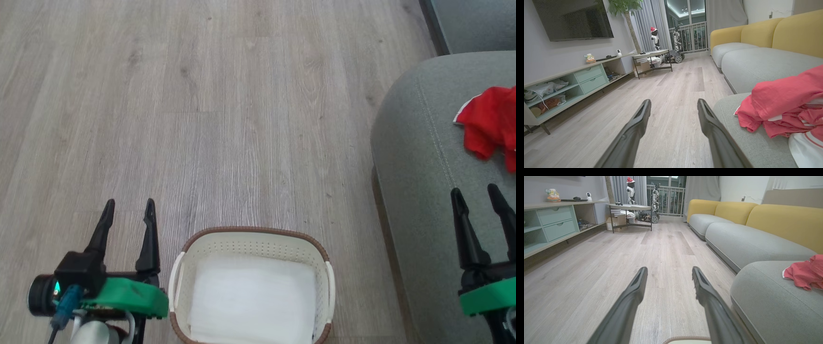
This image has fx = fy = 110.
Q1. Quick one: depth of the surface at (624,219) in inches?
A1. Roughly 86.8 in from the viewpoint.

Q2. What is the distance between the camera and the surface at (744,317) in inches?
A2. Estimated at 22.2 in.

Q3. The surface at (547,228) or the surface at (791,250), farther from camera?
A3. The surface at (547,228) is deeper.

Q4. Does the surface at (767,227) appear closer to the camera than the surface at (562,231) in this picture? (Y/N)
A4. N

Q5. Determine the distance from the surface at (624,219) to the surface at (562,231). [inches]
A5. Looks like 45.8 in.

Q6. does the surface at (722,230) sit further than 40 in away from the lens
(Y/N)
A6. Y

